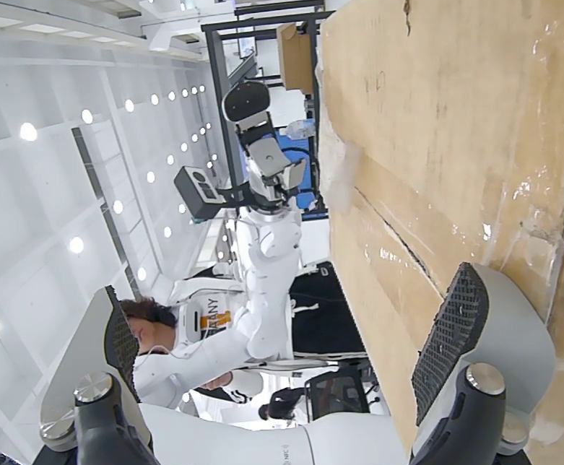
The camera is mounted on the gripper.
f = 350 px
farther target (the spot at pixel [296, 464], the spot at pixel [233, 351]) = the spot at pixel [233, 351]
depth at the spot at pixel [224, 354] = 74.3 cm
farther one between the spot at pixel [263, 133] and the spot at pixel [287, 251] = the spot at pixel [287, 251]
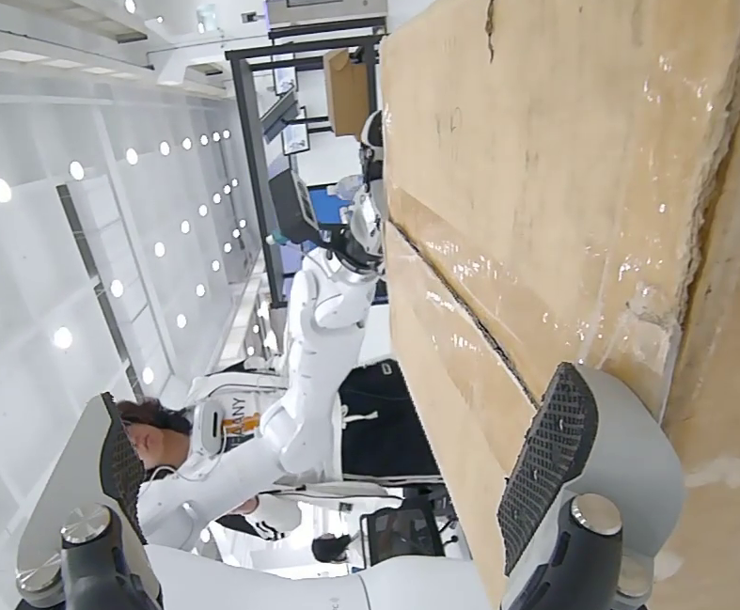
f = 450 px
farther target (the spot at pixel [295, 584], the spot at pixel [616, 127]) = the spot at pixel [295, 584]
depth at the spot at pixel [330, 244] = 53.1 cm
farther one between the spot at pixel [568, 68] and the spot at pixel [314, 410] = the spot at pixel [314, 410]
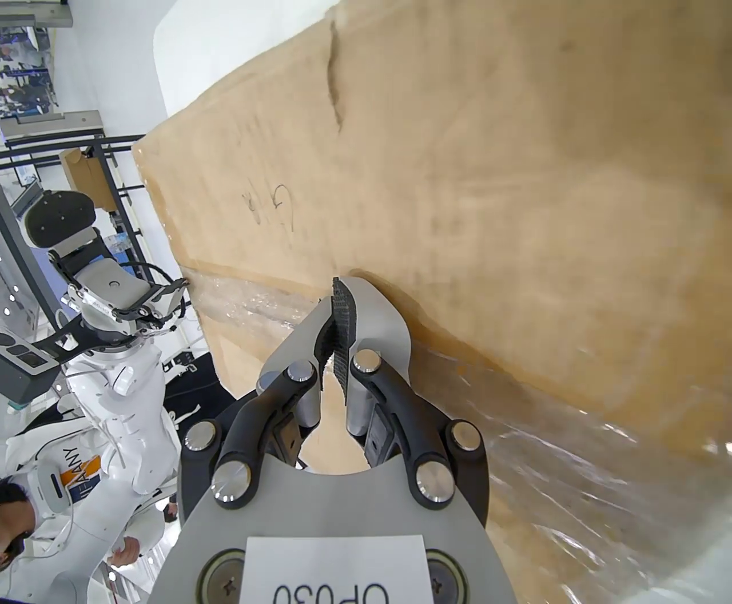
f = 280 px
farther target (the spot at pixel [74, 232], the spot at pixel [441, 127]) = the spot at pixel [74, 232]
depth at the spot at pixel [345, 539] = 5.2 cm
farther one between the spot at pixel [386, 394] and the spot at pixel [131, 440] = the spot at pixel [131, 440]
